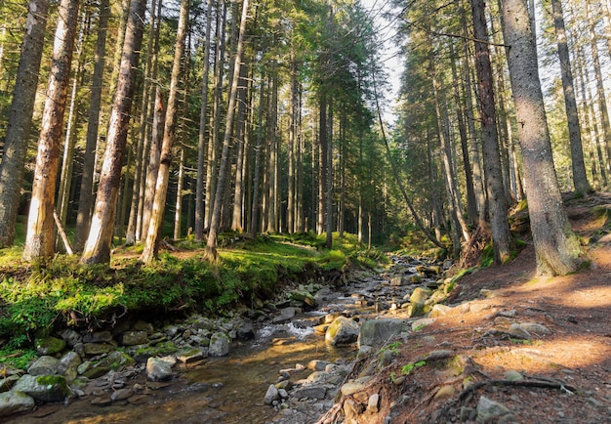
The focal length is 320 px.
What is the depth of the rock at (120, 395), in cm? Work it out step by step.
Opposite edges: (110, 396), (133, 392)
True size: about 37.2 cm
Size in pixels = sqrt((133 - 110)^2 + (396 - 392)^2) = 23 px
Depth = focal length * true size / size in pixels = 320 * 37.2 / 23 = 517.6 cm
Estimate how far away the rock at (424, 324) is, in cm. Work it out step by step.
Opposite edges: (411, 328), (434, 318)
True size: about 40.6 cm
Size in pixels = sqrt((434 - 411)^2 + (328 - 318)^2) = 25 px
Depth = focal length * true size / size in pixels = 320 * 40.6 / 25 = 519.7 cm
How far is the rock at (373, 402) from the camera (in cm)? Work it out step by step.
Opposite edges: (375, 393), (371, 412)
True size: about 18.0 cm
Size in pixels = sqrt((375 - 371)^2 + (412 - 393)^2) = 19 px
Depth = focal length * true size / size in pixels = 320 * 18.0 / 19 = 303.2 cm
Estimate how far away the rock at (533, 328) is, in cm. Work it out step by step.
Opposite edges: (520, 326), (549, 330)
True size: about 31.9 cm
Size in pixels = sqrt((549 - 520)^2 + (330 - 326)^2) = 29 px
Depth = focal length * true size / size in pixels = 320 * 31.9 / 29 = 352.0 cm
